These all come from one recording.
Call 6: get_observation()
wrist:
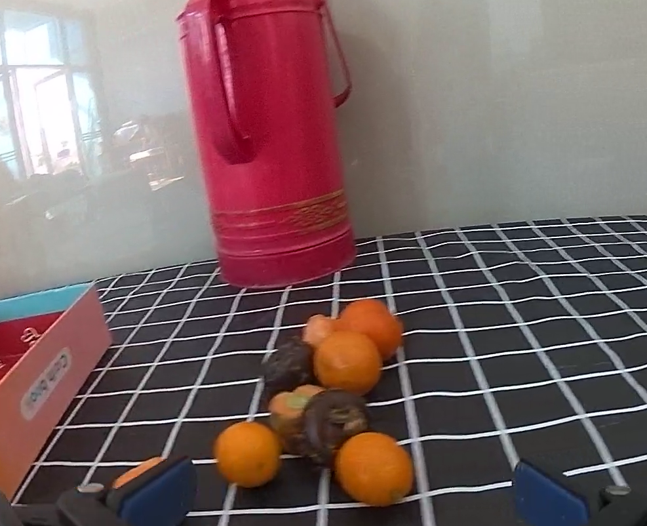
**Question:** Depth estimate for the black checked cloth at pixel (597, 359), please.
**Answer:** 10.5 inches

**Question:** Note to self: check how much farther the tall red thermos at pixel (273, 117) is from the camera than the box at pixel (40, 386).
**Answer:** 5.7 inches

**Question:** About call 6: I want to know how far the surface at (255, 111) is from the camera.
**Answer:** 16.2 inches

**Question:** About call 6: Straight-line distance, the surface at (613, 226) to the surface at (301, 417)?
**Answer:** 18.7 inches

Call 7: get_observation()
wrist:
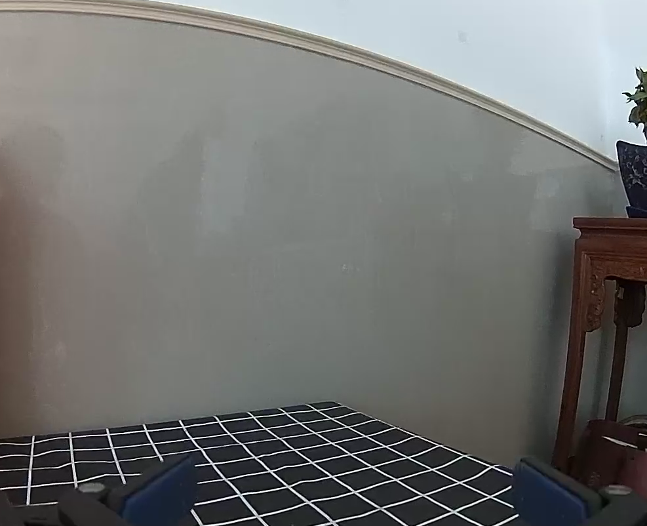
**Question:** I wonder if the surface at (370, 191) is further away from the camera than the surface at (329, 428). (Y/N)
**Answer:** Y

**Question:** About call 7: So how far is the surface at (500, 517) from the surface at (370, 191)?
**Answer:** 20.3 inches

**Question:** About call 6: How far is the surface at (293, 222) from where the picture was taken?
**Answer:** 17.7 inches

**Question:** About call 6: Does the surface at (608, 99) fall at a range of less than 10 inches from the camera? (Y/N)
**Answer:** N

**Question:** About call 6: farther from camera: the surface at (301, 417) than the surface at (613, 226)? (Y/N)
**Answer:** N

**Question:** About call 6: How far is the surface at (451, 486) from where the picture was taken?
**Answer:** 7.6 inches

